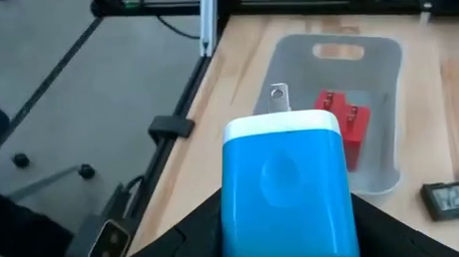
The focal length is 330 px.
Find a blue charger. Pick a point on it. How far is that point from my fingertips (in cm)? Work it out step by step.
Where the fingertips would meet: at (285, 202), depth ≈ 10.9 cm
Blue charger: at (285, 197), depth ≈ 7.8 cm
Ahead = object depth − fingertip depth = 7.8 − 10.9 = -3.1 cm
Right of the fingertips ≈ -0.3 cm
Down from the fingertips ≈ -0.6 cm
Straight-line distance = √(ahead² + right² + down²) = √((-3.1)² + (-0.3)² + (-0.6)²) = 3.2 cm
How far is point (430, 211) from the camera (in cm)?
31.3
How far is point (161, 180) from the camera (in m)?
0.388
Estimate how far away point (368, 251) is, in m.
0.077
